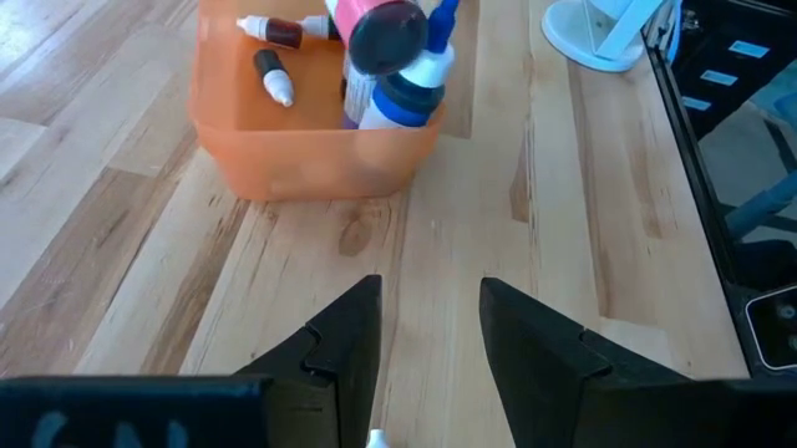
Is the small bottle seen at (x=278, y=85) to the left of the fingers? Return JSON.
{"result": true}
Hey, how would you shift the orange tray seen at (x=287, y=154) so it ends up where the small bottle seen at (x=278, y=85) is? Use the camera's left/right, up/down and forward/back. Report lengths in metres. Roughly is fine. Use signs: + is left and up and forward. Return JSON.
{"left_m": 0.03, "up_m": 0.06, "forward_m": 0.07}
